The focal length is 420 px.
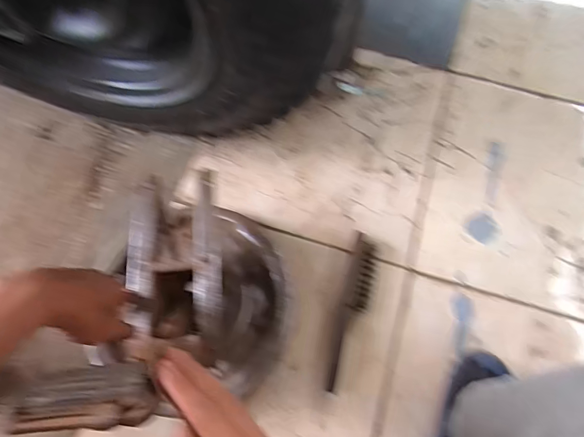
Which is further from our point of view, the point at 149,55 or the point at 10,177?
the point at 10,177

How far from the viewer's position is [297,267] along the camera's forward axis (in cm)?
65.8

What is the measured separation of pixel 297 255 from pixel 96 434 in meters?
0.385

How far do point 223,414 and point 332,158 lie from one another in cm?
53.4

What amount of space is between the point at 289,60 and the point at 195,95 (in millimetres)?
162

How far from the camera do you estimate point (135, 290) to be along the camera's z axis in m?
0.495

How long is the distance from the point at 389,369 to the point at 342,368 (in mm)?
71

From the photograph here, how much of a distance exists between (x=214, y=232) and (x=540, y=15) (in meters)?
0.731

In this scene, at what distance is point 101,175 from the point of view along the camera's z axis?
72.0 centimetres

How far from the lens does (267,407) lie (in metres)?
0.594

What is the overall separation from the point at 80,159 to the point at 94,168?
0.101 feet

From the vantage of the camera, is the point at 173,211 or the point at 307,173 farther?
the point at 307,173

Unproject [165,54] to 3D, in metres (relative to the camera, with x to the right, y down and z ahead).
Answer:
(-0.163, -0.211, 0.537)

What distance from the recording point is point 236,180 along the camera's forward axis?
2.321ft

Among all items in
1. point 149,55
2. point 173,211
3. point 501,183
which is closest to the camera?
point 149,55

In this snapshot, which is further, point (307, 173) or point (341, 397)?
point (307, 173)

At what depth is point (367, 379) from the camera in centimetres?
61.0

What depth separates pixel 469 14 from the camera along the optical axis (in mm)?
822

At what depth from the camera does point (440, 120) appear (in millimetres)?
752

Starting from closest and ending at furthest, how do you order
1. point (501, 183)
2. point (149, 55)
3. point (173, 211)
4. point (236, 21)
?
point (236, 21), point (149, 55), point (173, 211), point (501, 183)

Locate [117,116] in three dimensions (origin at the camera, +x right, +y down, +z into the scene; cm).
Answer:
(-28.3, -16.6, 67.7)

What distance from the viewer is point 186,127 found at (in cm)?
65.4

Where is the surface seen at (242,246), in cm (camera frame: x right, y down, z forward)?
(-7.6, 4.3, 64.2)
